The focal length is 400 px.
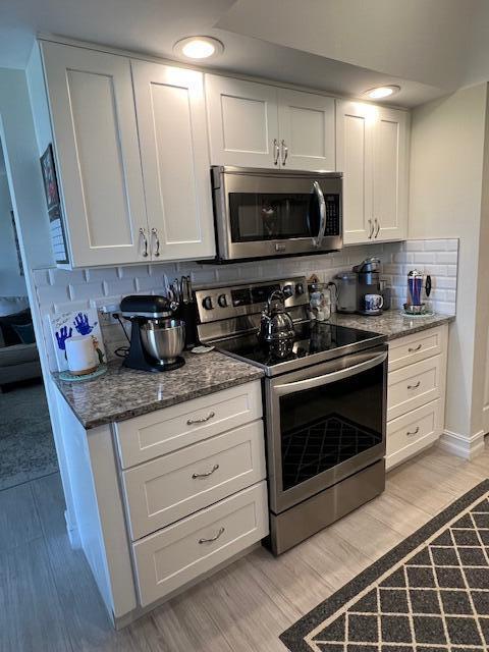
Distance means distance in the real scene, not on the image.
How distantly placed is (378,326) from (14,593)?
2162 mm

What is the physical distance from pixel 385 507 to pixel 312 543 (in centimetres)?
48

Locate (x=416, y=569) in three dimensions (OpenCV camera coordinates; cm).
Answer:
(74, 105, 170)

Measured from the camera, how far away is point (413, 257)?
8.55 feet

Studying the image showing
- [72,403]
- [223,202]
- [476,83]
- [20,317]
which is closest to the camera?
[72,403]

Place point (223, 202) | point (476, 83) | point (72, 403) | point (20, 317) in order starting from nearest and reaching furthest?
point (72, 403), point (223, 202), point (476, 83), point (20, 317)

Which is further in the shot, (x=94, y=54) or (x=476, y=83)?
(x=476, y=83)

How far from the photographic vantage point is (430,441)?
99.3 inches

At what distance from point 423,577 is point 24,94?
2626mm

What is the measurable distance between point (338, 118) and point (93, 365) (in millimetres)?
1774

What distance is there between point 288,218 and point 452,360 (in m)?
1.43

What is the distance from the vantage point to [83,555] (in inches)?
76.1

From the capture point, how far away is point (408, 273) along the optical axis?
8.56 ft

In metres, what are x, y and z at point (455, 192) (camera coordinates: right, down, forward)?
(1.24, -0.78, 2.31)

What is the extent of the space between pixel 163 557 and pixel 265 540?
0.56 meters

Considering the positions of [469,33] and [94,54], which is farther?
[469,33]

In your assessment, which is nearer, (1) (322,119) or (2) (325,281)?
(1) (322,119)

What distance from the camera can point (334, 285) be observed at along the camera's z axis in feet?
8.61

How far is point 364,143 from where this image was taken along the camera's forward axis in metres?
2.25

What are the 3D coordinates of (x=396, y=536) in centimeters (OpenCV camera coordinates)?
(73, 101, 190)

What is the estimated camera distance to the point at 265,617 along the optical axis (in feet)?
5.05

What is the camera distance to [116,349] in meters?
1.90

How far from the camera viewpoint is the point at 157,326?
1.65 m
